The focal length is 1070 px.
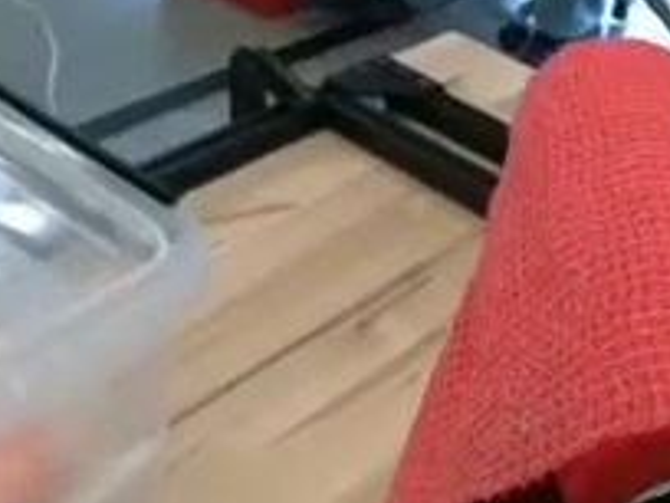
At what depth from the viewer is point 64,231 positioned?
1.232 ft

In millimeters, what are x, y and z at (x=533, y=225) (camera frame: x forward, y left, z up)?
(124, -24, 3)

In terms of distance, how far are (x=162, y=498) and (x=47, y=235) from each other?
0.127 meters

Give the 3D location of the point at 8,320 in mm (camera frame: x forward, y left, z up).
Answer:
(341, 99, -22)

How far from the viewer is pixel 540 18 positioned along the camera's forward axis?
7.674 feet

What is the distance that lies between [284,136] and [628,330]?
0.627 meters

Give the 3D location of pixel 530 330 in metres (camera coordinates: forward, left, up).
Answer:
(0.108, -0.020, -0.008)

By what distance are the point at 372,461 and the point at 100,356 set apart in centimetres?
19.5

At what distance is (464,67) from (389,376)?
0.344 metres

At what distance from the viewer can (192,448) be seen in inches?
19.80

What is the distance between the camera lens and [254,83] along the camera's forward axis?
748mm

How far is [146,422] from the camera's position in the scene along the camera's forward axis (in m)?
0.407

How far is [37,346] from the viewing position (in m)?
0.330

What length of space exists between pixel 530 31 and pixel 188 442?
2012mm

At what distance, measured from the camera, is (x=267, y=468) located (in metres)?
0.495

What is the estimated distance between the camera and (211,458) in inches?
19.59

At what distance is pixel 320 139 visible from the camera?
72.7 cm
